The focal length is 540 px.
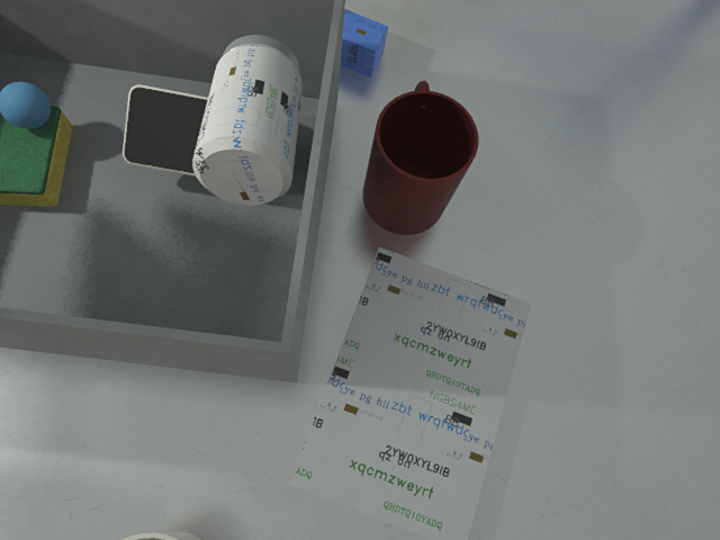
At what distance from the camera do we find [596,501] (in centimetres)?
47.3

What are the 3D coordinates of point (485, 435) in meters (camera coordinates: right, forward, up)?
(0.110, 0.472, -0.145)

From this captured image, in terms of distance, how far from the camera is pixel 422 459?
46.1 centimetres

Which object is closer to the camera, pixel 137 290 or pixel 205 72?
pixel 137 290

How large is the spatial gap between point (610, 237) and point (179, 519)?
48.1cm

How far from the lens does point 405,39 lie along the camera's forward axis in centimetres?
60.6

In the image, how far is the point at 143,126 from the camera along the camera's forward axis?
478 millimetres

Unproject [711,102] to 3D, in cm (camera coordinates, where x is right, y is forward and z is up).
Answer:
(40.2, 61.6, 19.1)

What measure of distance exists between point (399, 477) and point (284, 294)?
191 mm

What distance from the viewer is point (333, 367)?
47.9 centimetres

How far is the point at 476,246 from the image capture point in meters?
0.54

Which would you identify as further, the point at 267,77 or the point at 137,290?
the point at 137,290

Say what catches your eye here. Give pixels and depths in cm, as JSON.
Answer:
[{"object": "mug", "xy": [420, 150], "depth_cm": 53.3}, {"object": "ball", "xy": [24, 105], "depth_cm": 46.2}, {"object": "jar", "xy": [251, 123], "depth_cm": 37.4}]

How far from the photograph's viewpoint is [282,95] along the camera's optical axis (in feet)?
1.33

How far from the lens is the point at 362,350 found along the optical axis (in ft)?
1.59

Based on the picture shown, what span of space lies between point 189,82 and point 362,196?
8.58 inches

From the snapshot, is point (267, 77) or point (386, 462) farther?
point (386, 462)

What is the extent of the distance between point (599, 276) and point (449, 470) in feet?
0.80
